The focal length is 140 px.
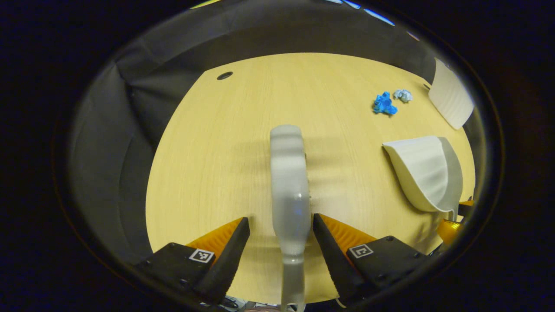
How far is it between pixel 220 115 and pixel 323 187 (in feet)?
0.847

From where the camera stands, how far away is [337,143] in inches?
8.18

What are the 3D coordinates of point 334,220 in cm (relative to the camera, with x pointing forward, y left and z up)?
(12.2, -6.0, -7.5)

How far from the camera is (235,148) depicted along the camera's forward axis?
8.93 inches

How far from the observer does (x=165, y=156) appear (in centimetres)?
24.9

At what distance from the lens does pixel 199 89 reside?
353 millimetres

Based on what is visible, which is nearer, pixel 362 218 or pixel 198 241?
pixel 198 241

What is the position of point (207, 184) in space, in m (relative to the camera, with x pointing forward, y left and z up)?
(0.205, 0.116, -0.051)

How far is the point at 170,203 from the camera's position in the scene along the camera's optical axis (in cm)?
19.6

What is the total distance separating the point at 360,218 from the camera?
152 mm

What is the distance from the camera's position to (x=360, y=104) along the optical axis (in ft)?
0.781

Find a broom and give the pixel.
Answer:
[288,173]

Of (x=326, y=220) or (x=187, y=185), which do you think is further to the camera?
(x=187, y=185)

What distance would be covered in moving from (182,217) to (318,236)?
227 mm

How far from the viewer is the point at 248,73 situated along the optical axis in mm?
340

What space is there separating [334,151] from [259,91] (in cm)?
22.9

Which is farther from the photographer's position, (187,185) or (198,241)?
(187,185)

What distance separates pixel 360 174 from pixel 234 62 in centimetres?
61.5
